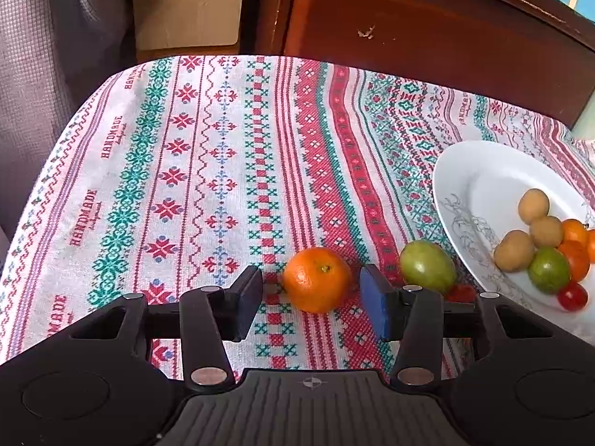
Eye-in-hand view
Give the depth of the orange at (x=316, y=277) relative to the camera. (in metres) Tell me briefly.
The orange at (x=316, y=277) is at a depth of 0.16 m.
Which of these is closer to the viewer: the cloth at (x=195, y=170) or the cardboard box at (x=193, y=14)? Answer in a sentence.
Of the cardboard box at (x=193, y=14) and the cloth at (x=195, y=170), the one nearer the lens is the cloth.
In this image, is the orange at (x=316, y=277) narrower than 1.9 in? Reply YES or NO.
YES
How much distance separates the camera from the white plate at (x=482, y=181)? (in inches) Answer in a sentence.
The white plate at (x=482, y=181) has a depth from the camera of 11 in.
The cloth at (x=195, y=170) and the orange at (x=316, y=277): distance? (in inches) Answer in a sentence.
Measured in 3D, the distance from the cloth at (x=195, y=170) to the orange at (x=316, y=277) is 4 in.
